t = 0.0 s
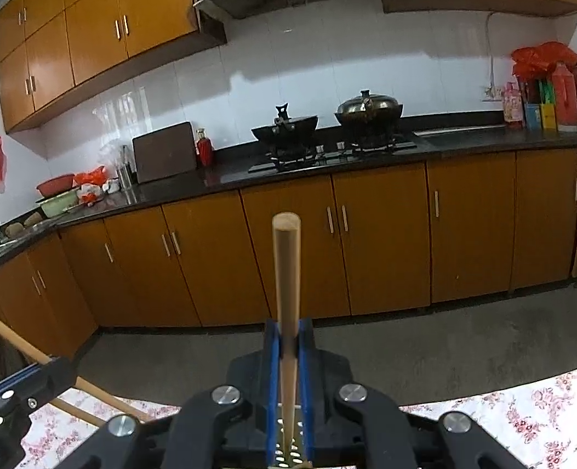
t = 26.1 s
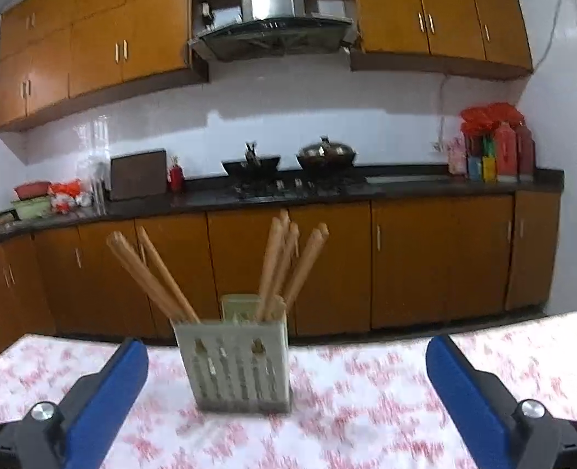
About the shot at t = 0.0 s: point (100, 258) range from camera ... 1.62 m
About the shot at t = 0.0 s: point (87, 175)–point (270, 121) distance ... 1.29 m
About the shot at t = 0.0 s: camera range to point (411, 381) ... 1.14 m
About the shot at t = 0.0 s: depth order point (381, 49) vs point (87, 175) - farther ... Point (87, 175)
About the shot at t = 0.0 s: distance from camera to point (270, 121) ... 1.81 m
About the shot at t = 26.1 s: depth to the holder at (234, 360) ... 0.37 m
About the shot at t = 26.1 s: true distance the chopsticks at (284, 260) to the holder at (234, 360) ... 0.15 m
